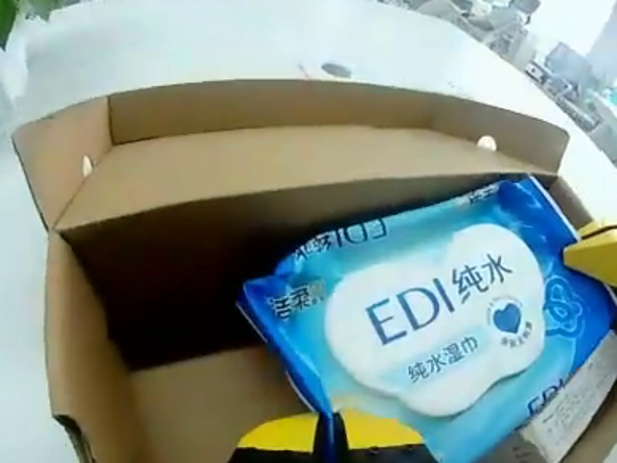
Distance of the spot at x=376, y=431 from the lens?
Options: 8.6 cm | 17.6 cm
8.6 cm

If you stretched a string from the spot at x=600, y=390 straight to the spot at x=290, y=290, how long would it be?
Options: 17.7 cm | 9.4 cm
17.7 cm

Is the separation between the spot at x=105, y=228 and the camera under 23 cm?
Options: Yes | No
Yes

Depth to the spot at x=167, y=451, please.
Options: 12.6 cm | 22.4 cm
12.6 cm

